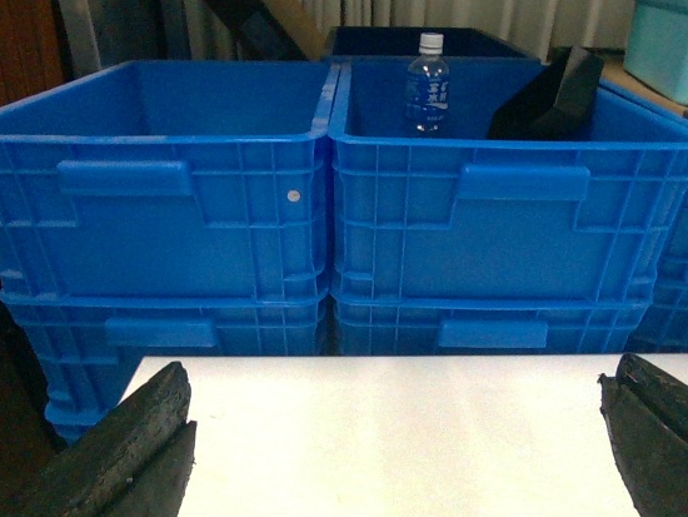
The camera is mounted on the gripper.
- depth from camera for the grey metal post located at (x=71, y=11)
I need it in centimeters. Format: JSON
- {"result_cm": 66.5}
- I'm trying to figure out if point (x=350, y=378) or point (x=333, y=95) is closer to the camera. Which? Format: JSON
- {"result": "point (x=350, y=378)"}
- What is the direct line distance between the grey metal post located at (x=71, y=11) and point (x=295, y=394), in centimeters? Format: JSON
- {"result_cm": 58.4}
